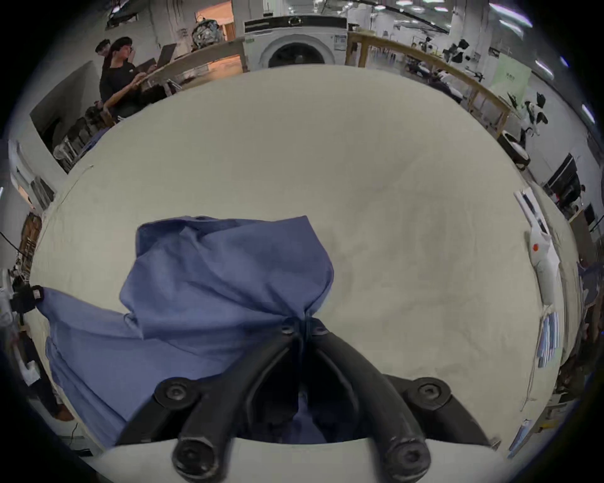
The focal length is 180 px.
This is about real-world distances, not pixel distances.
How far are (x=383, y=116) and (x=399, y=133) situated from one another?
0.05m

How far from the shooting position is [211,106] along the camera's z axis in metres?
0.28

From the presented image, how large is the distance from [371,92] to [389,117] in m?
0.14

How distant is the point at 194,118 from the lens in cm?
26.3

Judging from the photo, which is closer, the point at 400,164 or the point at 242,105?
the point at 400,164

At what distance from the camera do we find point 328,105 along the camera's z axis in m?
0.25

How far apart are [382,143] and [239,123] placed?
0.21m

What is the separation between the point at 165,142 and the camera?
0.23 metres

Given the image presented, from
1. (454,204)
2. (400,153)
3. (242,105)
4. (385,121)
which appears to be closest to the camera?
(454,204)

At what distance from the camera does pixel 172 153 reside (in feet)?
0.70

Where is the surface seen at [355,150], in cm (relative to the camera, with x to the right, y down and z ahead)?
(6.4, -11.0, 19.2)

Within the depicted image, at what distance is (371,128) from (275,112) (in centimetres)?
15.4

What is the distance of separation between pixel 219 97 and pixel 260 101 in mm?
150

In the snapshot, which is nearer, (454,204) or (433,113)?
(454,204)

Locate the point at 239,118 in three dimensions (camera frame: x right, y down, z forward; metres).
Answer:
(-0.103, -0.202, 0.238)

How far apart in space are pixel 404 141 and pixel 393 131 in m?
0.03

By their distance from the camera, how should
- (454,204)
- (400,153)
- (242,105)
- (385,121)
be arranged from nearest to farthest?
(454,204), (400,153), (385,121), (242,105)

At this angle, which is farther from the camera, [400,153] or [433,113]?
[433,113]

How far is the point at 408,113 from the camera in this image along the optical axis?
253mm

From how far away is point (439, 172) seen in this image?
180 millimetres

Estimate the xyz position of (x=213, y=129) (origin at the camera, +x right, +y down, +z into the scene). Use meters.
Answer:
(-0.143, -0.182, 0.230)

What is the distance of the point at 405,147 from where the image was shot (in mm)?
198

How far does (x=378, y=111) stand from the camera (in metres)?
0.24
